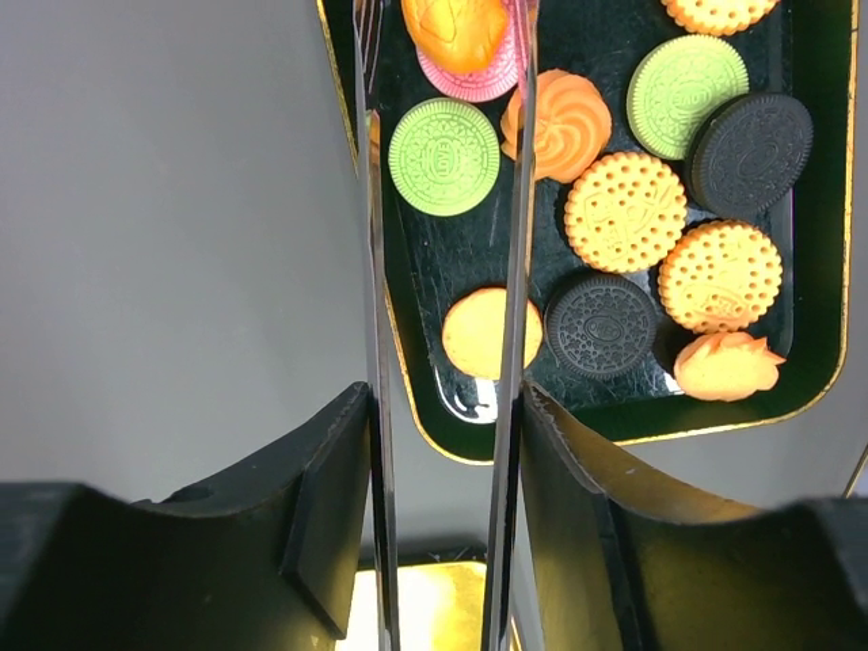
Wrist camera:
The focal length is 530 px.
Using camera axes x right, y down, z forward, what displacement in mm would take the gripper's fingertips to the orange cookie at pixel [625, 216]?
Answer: (72, -63, 60)
